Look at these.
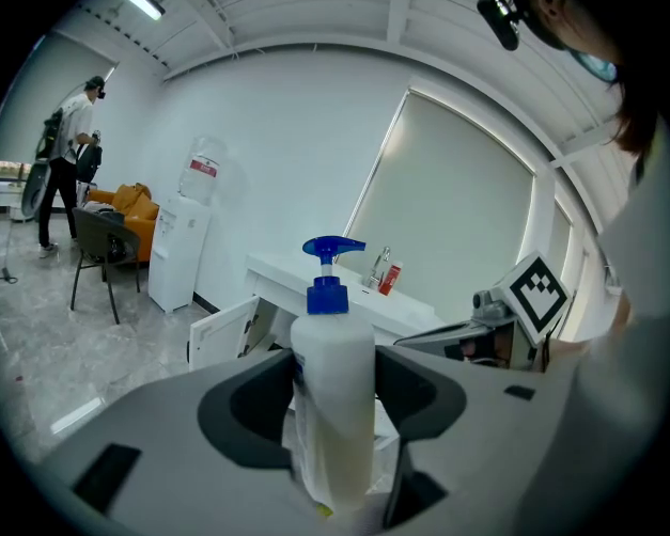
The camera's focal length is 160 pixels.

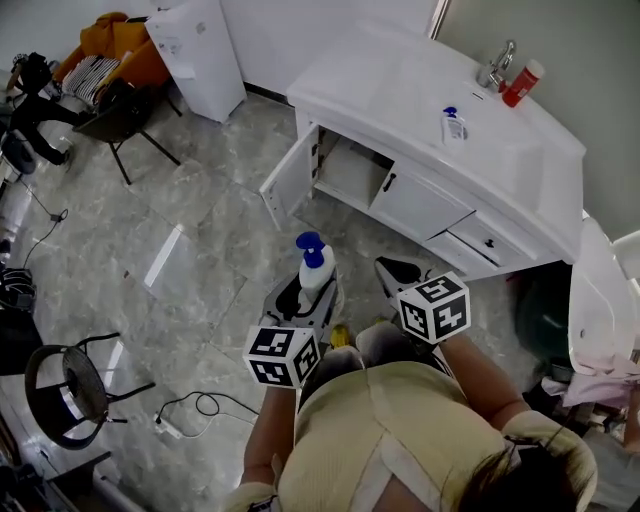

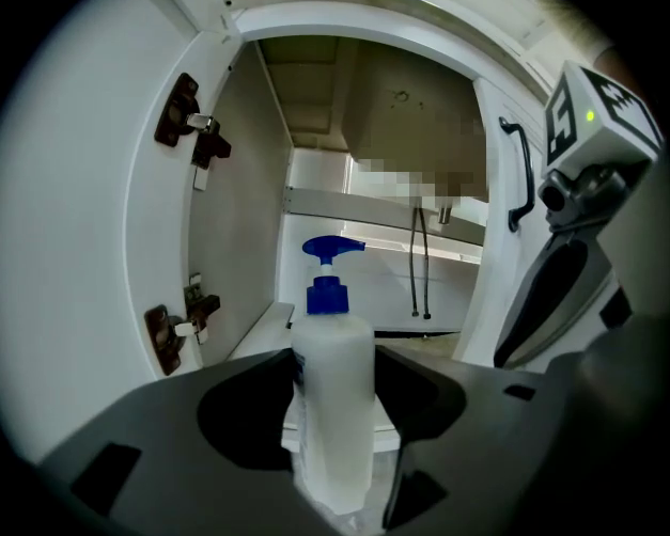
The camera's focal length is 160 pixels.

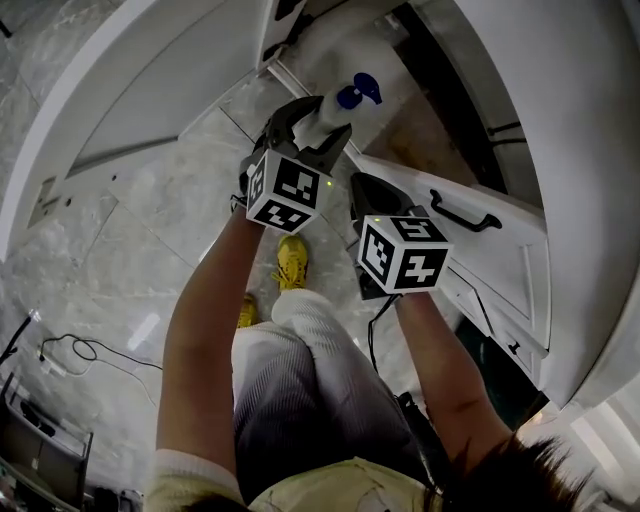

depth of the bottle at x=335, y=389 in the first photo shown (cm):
8.5
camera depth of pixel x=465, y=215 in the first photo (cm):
111.2
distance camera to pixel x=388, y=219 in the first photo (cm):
114.3
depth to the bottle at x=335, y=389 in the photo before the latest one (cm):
7.0
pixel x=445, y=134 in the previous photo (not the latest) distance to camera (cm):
19.6
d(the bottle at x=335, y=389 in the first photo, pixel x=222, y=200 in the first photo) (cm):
141.7
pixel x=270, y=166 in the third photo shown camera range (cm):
32.8
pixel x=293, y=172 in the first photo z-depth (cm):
102.6
